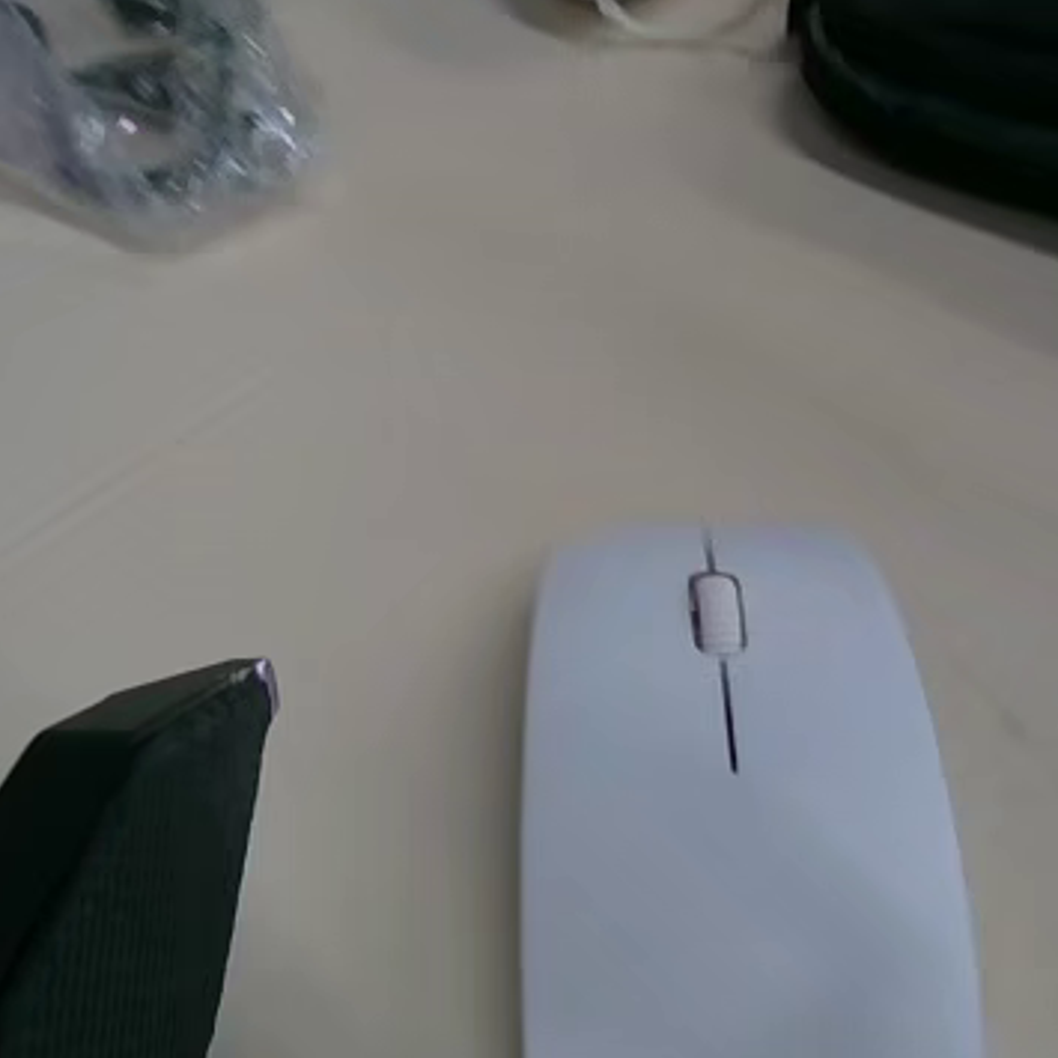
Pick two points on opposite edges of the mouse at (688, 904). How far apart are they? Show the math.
True span ≈ 5.8 cm
Opposite edges: (520, 904), (970, 904)
Span in the image = 970 - 520 = 450 px
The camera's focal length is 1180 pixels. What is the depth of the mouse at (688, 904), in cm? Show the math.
Distance from the camera = focal length · true span / span in the image = 1180 · 5.8 / 450 = 15.2 cm
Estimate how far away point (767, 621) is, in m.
0.181
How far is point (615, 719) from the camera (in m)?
0.172
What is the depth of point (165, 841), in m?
0.077
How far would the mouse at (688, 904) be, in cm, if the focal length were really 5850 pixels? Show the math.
Distance from the camera = focal length · true span / span in the image = 5850 · 5.8 / 450 = 75.4 cm
